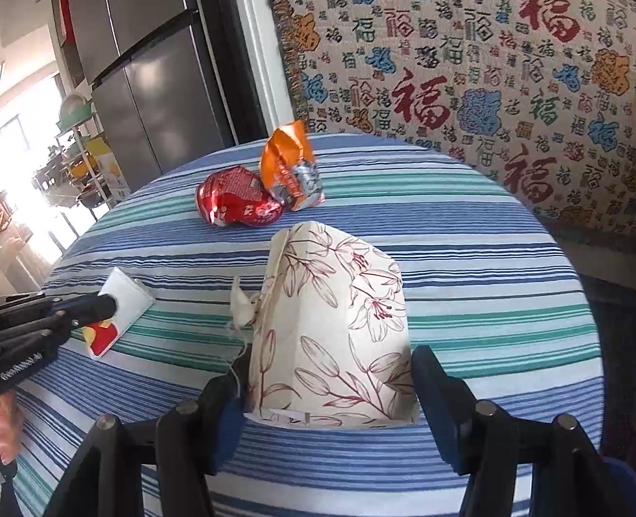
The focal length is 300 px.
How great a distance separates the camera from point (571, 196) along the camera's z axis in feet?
1.402

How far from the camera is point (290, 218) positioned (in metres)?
0.280

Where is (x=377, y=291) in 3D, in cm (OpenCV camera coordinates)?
(2.6, 1.4, 12.7)

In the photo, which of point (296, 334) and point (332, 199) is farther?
point (332, 199)

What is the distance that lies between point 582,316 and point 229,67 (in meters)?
0.713

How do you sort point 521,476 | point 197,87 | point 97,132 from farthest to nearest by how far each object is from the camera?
point 97,132 > point 197,87 > point 521,476

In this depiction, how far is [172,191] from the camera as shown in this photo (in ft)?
1.252

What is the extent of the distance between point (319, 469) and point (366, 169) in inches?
11.67

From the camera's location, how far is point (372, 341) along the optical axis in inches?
4.35

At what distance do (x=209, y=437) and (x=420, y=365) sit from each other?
75 millimetres

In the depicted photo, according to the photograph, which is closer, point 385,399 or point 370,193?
point 385,399

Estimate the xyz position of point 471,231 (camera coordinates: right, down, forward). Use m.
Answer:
(0.131, -0.024, 0.230)

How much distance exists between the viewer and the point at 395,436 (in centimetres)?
12.9

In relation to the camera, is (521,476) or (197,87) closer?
(521,476)

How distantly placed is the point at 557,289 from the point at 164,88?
935mm

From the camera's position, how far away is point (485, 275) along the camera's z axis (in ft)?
0.640

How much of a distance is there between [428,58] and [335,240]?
1.566ft

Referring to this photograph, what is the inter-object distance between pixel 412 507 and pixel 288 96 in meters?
0.695

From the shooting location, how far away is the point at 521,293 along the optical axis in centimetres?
17.9

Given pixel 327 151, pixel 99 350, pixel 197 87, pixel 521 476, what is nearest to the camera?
pixel 521 476

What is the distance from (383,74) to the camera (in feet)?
1.545

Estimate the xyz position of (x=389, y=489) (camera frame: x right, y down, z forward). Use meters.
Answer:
(0.033, 0.113, 0.109)

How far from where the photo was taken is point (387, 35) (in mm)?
411
